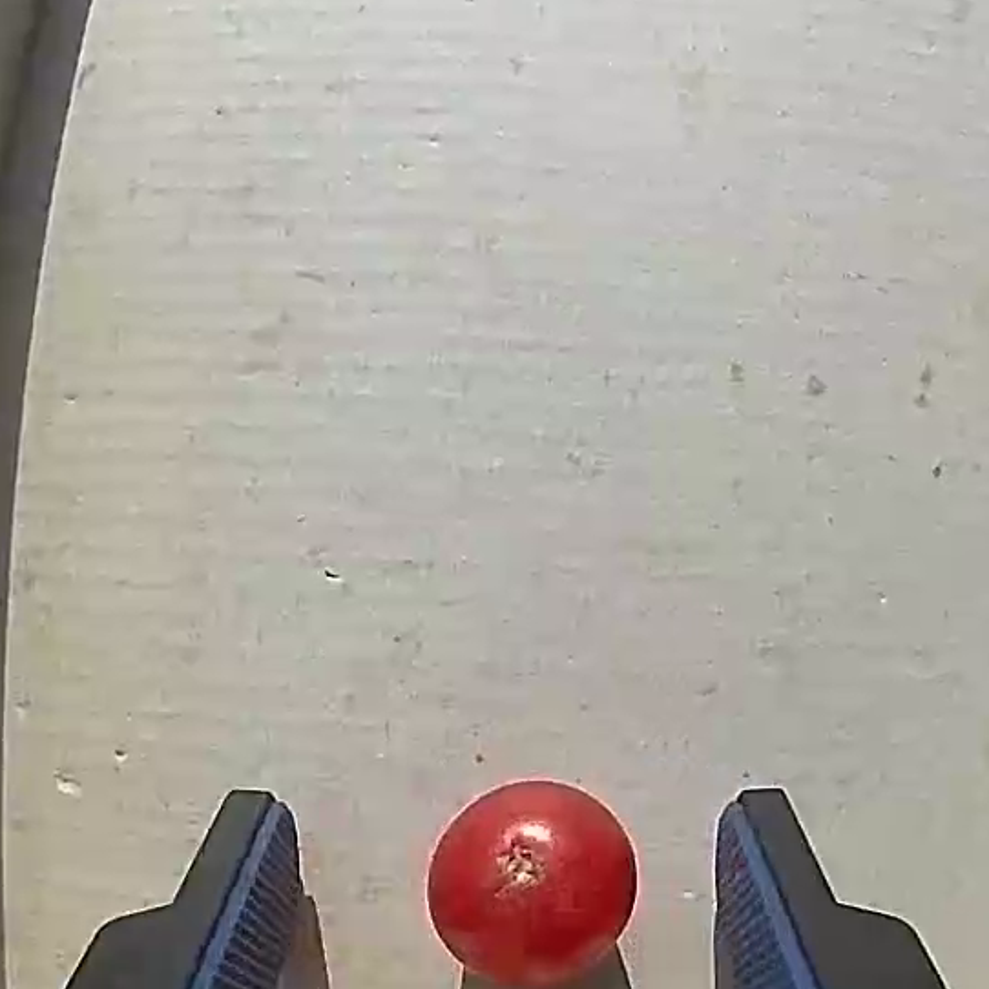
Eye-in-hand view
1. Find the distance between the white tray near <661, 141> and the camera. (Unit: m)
0.137 metres.
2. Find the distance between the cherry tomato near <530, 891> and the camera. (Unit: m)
0.107 metres.
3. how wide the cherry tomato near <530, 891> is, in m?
0.021 metres.
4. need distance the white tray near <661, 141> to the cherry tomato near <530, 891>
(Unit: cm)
9.2 centimetres.
